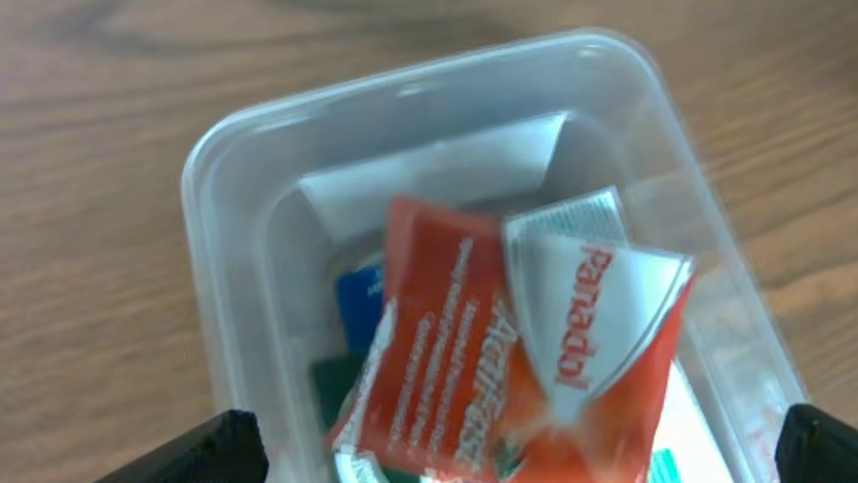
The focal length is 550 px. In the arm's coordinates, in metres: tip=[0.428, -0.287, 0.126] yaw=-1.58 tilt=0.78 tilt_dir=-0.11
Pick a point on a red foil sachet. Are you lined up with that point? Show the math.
Red foil sachet: at (454, 395)
Spot straight below the gripper: (483, 431)
Gap right in the picture ≈ -0.008 m
Gap up in the picture ≈ 0.010 m
Picture right, in the arm's axes = (cos(yaw), sin(yaw)) = (cos(-1.58), sin(-1.58)) = (-0.009, -1.000)
Picture up, in the arm's axes = (-sin(yaw), cos(yaw)) = (1.000, -0.009)
Move = gap right * picture right + gap up * picture up = -0.008 * (-0.009, -1.000) + 0.010 * (1.000, -0.009) = (0.010, 0.008) m
Goal = tip + move = (0.428, -0.287) + (0.010, 0.008) = (0.438, -0.279) m
Length of the move = sqrt(0.010^2 + 0.008^2) = 0.013 m
Lined up (within 0.02 m)? 0.013 < 0.02, so yes
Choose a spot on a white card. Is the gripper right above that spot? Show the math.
White card: at (454, 177)
Spot straight below the gripper: (483, 431)
Gap right in the picture ≈ -0.011 m
Gap up in the picture ≈ 0.092 m
Picture right, in the arm's axes = (cos(yaw), sin(yaw)) = (cos(-1.58), sin(-1.58)) = (-0.009, -1.000)
Picture up, in the arm's axes = (-sin(yaw), cos(yaw)) = (1.000, -0.009)
Move = gap right * picture right + gap up * picture up = -0.011 * (-0.009, -1.000) + 0.092 * (1.000, -0.009) = (0.092, 0.010) m
Goal = tip + move = (0.428, -0.287) + (0.092, 0.010) = (0.520, -0.277) m
Length of the move = sqrt(0.092^2 + 0.010^2) = 0.093 m
Lined up (within 0.02 m)? 0.093 >= 0.02, so no
